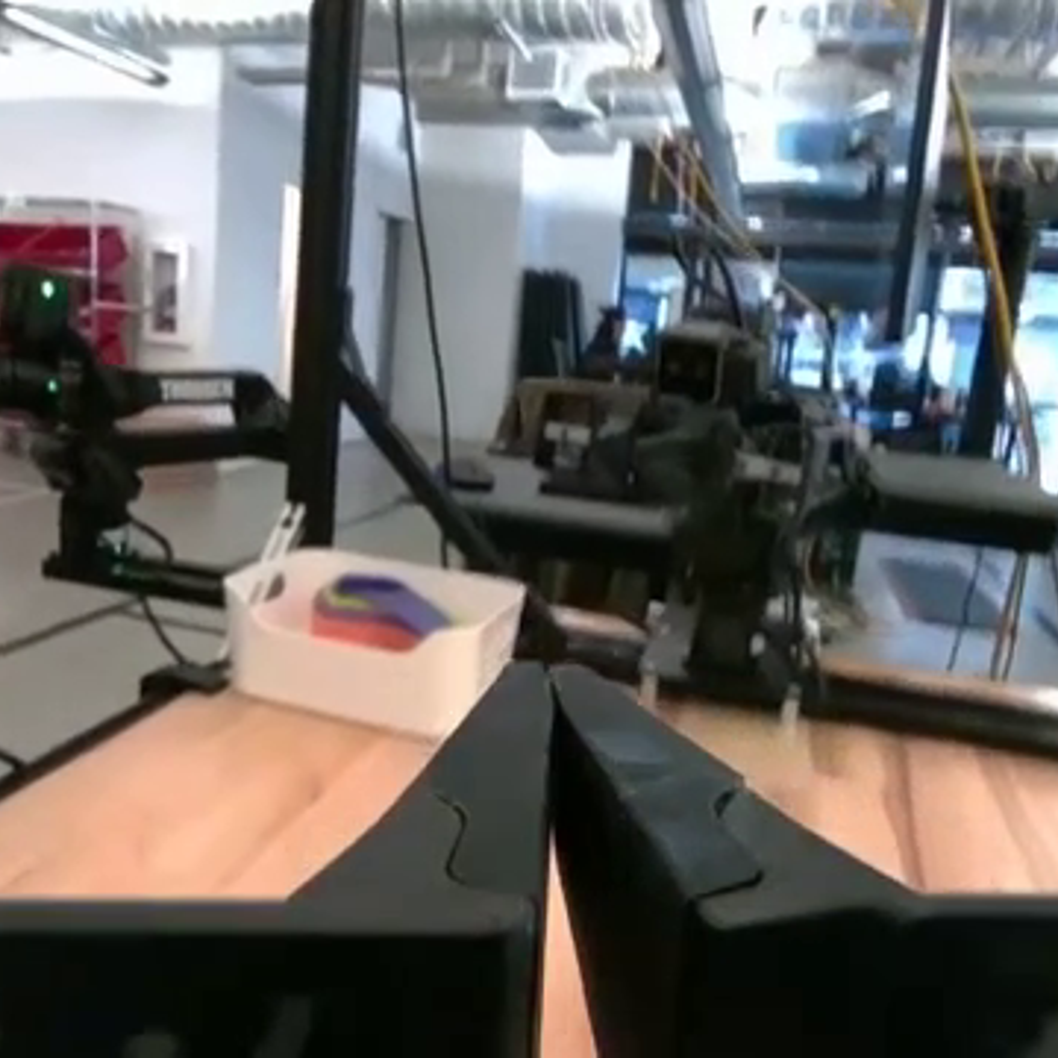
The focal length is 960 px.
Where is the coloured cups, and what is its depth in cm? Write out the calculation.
Location: (371, 612)
Opposite edges: (312, 601), (452, 624)
Apparent size = sqrt((452 - 312)^2 + (624 - 601)^2) = 142 px
True size: about 10.5 cm
Depth = focal length * true size / apparent size = 960 * 10.5 / 142 = 71.0 cm
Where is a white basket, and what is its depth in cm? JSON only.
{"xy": [386, 674], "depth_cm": 63.9}
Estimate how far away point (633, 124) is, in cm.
518.7
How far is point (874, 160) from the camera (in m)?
5.045
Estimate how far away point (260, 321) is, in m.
5.493
